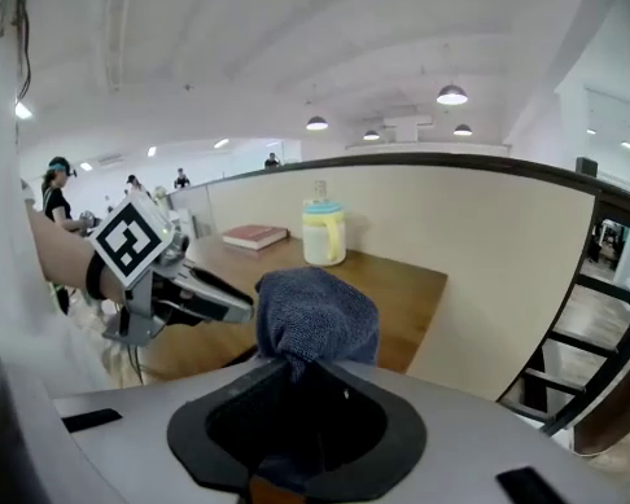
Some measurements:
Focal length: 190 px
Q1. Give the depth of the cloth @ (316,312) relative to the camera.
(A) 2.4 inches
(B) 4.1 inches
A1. (B) 4.1 inches

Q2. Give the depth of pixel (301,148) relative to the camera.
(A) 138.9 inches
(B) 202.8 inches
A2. (B) 202.8 inches

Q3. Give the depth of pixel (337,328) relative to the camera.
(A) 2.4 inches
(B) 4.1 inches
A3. (B) 4.1 inches

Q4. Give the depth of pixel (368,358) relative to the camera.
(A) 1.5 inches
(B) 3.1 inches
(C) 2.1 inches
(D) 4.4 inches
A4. (D) 4.4 inches

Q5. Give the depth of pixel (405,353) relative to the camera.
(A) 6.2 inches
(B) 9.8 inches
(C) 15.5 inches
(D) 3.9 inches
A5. (B) 9.8 inches

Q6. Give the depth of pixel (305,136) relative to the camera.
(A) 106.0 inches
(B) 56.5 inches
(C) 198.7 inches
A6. (C) 198.7 inches

